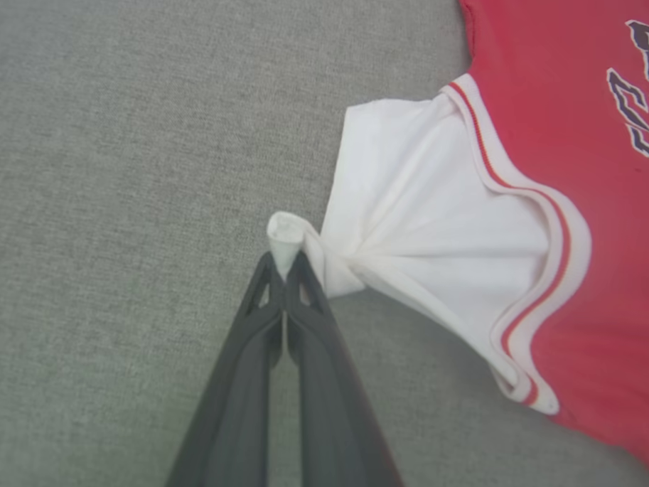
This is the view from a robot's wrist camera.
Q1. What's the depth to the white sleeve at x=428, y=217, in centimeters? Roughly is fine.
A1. Approx. 15 cm

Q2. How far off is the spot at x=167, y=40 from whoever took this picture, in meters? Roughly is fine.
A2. Approx. 0.16 m

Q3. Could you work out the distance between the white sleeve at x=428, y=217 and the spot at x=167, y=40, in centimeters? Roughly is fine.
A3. Approx. 15 cm

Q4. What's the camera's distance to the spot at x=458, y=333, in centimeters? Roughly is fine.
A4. Approx. 14 cm

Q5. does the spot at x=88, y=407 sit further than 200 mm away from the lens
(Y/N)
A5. N

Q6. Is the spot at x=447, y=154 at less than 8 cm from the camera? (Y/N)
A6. N

